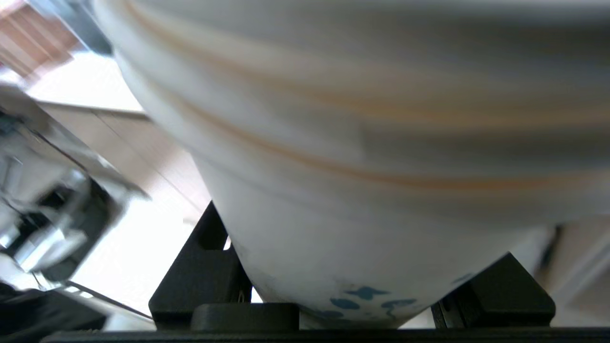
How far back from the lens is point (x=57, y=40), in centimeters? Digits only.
115.9

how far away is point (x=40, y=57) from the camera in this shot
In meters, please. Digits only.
1.141

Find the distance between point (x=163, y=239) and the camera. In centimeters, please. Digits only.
166.1

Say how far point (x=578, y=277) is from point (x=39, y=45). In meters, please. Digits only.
1.696

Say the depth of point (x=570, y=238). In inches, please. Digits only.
23.7

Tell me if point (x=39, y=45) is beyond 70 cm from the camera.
yes

